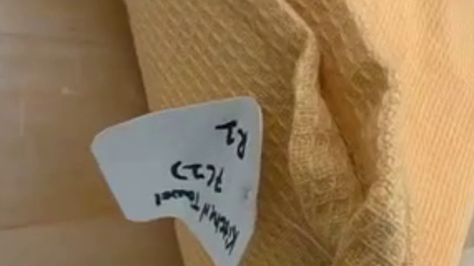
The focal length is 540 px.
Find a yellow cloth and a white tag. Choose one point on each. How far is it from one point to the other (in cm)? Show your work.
Yellow cloth: at (330, 7), depth ≈ 11.3 cm
White tag: at (178, 157), depth ≈ 11.3 cm
Offset across the image ≈ 4.5 cm
Depth offset = 11.3 - 11.3 = 0.0 cm
Straight-line distance = √(offset across the image² + depth offset²) = √(4.5² + 0.0²) = 4.5 cm
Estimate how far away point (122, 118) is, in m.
0.151
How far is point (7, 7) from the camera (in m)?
0.126
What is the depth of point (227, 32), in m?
0.123
